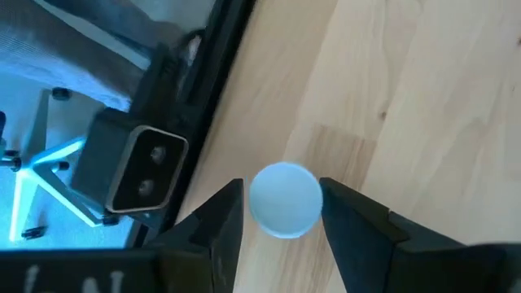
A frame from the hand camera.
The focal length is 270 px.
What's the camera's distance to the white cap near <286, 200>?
0.093 meters
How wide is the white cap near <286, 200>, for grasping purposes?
0.026 meters
